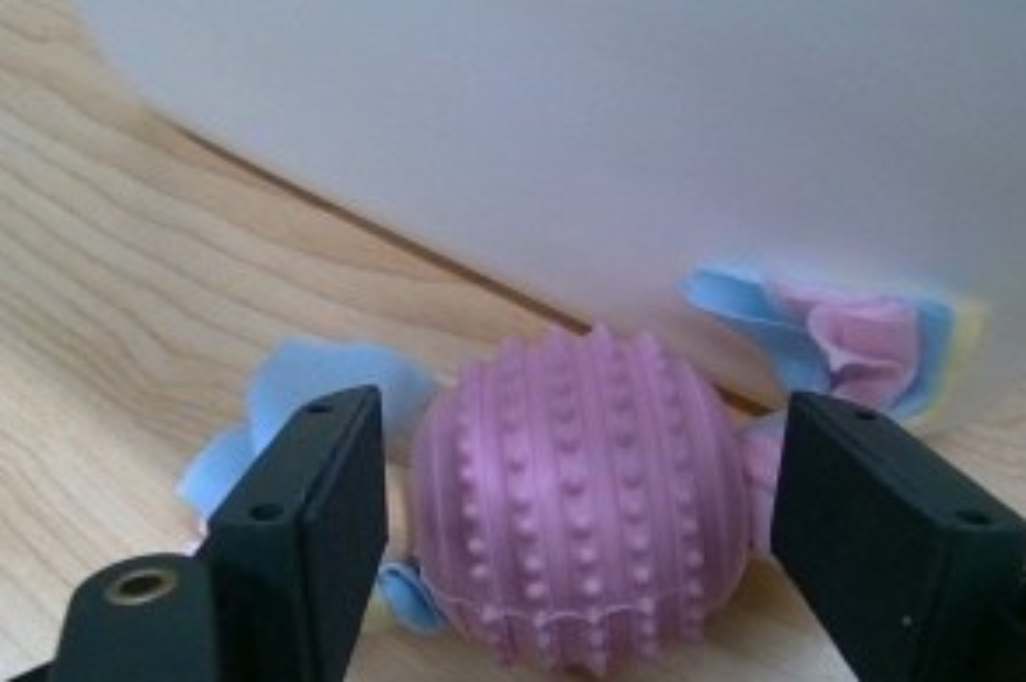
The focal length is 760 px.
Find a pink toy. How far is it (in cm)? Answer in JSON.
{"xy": [579, 491], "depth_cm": 9.3}
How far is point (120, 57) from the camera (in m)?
0.19
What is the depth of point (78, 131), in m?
0.22
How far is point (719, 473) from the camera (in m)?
0.10
